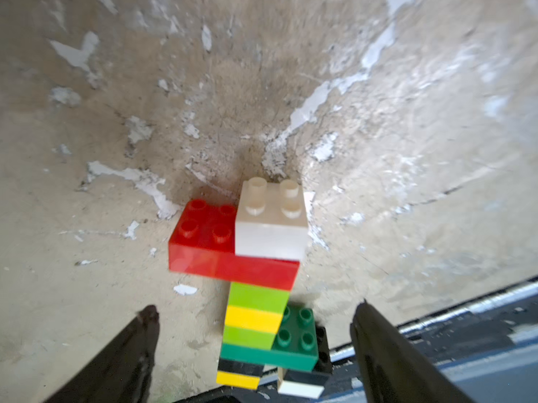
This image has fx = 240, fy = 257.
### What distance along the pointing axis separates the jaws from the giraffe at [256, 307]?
1 inch

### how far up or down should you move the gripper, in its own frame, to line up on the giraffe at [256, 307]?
3.2 cm down

